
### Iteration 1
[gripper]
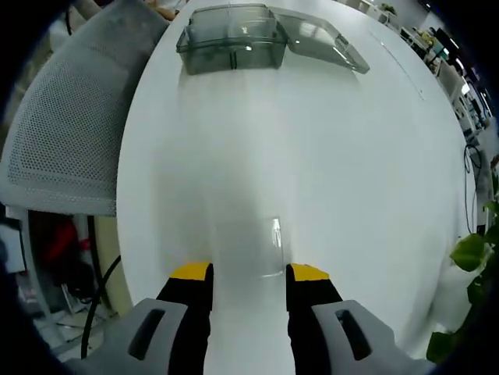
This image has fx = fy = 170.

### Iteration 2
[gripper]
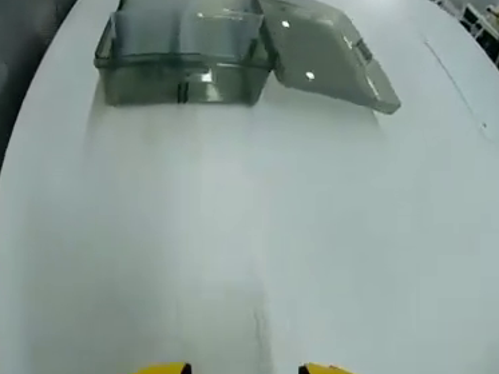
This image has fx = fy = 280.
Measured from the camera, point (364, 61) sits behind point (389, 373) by four inches.
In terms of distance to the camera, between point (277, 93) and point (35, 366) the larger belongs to point (277, 93).
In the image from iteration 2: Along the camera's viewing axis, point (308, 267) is six inches out.
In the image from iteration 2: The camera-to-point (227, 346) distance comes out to five inches.
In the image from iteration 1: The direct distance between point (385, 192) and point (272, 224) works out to five inches.
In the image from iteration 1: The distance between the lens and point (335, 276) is five inches.
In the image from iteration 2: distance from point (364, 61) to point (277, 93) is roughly four inches
